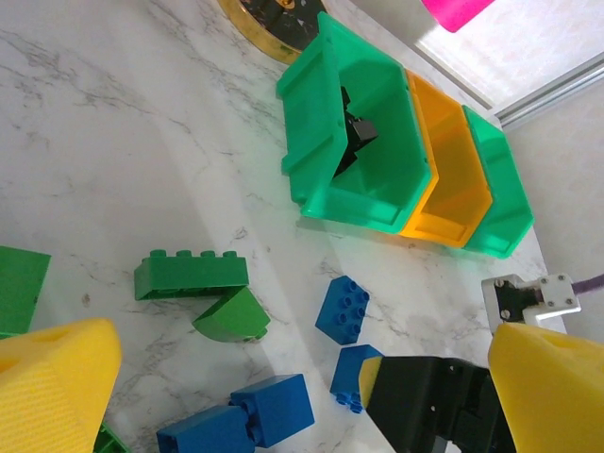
Forward gap along the gripper's axis between gripper tips and the blue brick near (276, 403) in cm? No need to be exact.
approx. 7 centimetres
How far are the pincers' tips from the blue lego near (344, 384) in cm? No need to be exact.
approx. 21 centimetres
Sideways adjustment for the green brick near (181, 276) in cm? No need to be exact.
7 centimetres left
